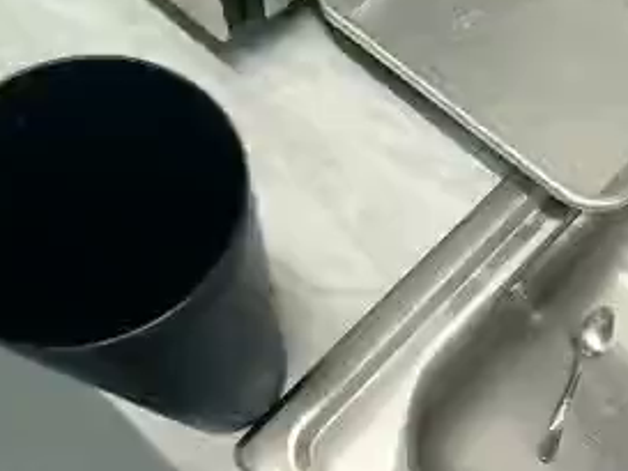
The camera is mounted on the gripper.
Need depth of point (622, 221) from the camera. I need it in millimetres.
Around 503 millimetres.
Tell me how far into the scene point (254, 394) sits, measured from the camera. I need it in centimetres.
It's roughly 24.6 centimetres from the lens.
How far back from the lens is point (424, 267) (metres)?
Looks like 0.335 metres.
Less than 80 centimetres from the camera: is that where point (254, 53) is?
Yes.
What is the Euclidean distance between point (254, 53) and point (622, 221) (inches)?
That's roughly 13.7 inches.
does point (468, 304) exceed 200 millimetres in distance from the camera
Yes.
